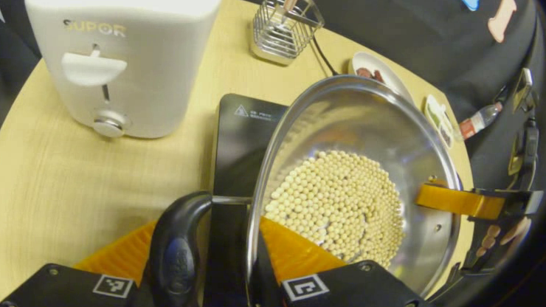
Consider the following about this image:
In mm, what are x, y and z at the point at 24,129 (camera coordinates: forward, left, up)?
(138, 248, 14)

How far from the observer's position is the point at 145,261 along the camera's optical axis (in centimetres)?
8.3

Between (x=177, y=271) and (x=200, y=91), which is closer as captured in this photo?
(x=177, y=271)

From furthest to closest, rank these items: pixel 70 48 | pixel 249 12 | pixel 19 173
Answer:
1. pixel 249 12
2. pixel 19 173
3. pixel 70 48

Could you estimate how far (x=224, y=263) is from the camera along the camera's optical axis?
0.145m

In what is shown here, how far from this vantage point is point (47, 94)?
0.163 m

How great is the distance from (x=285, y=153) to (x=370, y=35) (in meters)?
0.533

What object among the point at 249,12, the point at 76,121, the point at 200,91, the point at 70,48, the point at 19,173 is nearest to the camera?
the point at 70,48

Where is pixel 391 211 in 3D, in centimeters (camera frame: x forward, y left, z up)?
(26.4, -15.3, -8.7)

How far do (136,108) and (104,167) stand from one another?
0.273 ft

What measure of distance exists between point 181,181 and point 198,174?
0.76 inches

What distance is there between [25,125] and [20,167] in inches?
2.12

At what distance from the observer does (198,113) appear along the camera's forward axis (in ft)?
0.827

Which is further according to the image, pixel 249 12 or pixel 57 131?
pixel 249 12

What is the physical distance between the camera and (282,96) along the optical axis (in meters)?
0.317

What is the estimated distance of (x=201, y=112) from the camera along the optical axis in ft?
0.834

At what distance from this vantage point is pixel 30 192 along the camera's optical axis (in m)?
0.129

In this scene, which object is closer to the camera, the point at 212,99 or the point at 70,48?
the point at 70,48

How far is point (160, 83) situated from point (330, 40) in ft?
1.513

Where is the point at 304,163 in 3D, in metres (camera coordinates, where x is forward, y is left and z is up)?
(0.221, -0.030, -0.011)

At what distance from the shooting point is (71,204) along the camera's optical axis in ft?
0.496

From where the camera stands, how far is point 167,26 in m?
0.088

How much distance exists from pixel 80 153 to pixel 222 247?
0.546 feet
